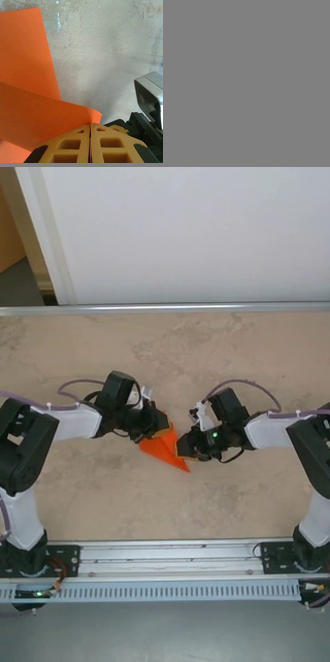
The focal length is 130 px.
In this image, the depth of the plane located at (15, 112) is roughly 62 millimeters.
Of the spot at (59, 14) and the spot at (14, 119), the one with the larger depth is the spot at (59, 14).
Measured point to point, the spot at (145, 68) and the plane located at (15, 112) are 336 millimeters apart.
Along the camera's viewing axis, the spot at (38, 71) is 88 millimeters out.
From the viewpoint of this photo, the spot at (145, 68) is 332 millimeters away.
The spot at (52, 37) appears at a camera distance of 91 millimeters.
In the real scene, the spot at (52, 37) and the spot at (14, 119) are separated by 56 millimeters, point to point.
The spot at (38, 71) and the spot at (9, 44) are 24 millimeters apart.
